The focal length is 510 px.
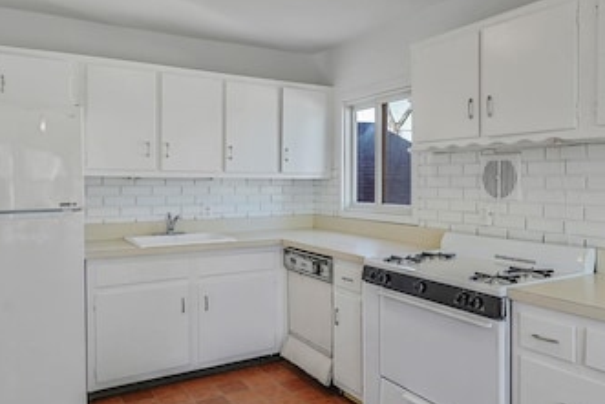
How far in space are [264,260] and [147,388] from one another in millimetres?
1069

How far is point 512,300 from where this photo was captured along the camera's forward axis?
6.39 ft

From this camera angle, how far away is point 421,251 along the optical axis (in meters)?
3.07

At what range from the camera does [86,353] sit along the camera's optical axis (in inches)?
123

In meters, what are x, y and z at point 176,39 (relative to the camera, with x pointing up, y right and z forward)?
(1.24, -0.94, 3.92)

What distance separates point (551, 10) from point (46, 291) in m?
2.80

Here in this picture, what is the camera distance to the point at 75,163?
281 cm

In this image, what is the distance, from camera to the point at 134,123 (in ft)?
11.4

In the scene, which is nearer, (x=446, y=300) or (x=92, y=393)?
(x=446, y=300)

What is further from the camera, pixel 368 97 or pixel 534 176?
pixel 368 97

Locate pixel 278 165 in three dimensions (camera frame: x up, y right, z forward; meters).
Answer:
(0.29, -0.17, 4.00)

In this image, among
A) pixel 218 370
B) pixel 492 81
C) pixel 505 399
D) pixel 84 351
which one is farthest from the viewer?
pixel 218 370

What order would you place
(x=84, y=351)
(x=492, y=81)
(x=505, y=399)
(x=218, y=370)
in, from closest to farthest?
(x=505, y=399) < (x=492, y=81) < (x=84, y=351) < (x=218, y=370)

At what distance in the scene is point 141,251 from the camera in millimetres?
3184

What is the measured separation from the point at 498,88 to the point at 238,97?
202 cm

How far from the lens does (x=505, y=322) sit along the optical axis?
1.95 meters

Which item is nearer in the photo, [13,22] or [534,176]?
[534,176]

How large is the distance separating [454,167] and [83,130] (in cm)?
219

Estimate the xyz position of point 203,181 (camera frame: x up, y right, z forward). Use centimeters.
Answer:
(16, -74, 401)

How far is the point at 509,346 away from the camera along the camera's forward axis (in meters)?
1.97

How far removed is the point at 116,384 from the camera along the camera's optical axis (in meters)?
3.22

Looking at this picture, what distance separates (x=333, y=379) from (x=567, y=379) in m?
1.63

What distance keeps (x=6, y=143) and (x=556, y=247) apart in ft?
8.86
